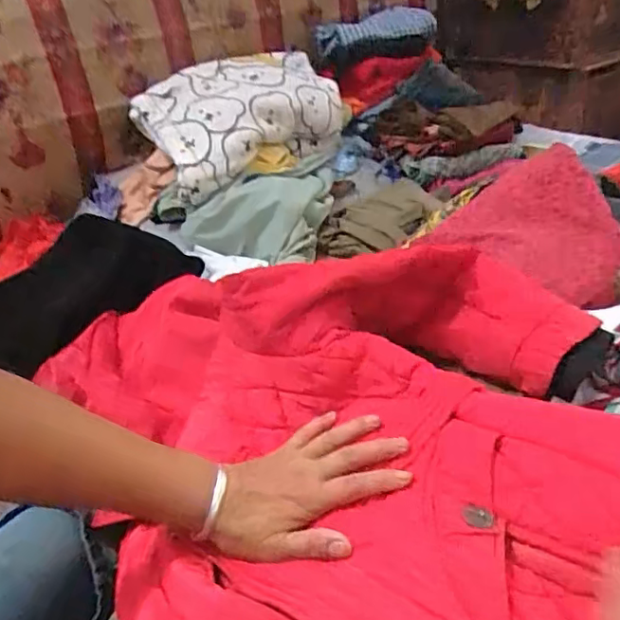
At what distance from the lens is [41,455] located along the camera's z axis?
1.392 ft

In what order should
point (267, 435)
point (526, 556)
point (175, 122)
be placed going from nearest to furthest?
point (526, 556) < point (267, 435) < point (175, 122)

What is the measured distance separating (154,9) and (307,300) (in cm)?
85.9

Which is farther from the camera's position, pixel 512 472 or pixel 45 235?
pixel 45 235

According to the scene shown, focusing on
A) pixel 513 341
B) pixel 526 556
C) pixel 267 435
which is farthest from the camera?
pixel 513 341

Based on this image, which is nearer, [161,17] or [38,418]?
[38,418]

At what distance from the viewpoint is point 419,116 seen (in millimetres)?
1237

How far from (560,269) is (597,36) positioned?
0.956 meters

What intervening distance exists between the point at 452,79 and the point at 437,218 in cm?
57.9

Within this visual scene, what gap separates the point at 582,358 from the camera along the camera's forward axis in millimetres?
556

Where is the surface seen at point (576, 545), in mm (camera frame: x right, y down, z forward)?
(187, 165, 407)

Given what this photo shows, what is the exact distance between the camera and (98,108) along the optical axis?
115.6cm

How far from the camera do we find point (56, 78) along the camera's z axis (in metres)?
1.108

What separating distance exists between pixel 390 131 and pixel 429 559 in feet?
3.578

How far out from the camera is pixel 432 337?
2.154 ft

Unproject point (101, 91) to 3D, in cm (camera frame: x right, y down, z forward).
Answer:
(-41.0, -43.1, 114.2)

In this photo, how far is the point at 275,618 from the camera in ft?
1.214

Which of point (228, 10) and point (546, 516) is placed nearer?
point (546, 516)

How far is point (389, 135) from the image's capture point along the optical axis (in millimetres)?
1320

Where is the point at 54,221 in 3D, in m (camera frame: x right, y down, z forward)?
(-0.527, -0.183, 1.196)

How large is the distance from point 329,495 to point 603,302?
0.487m

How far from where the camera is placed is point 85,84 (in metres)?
1.129

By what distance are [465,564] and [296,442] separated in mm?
171
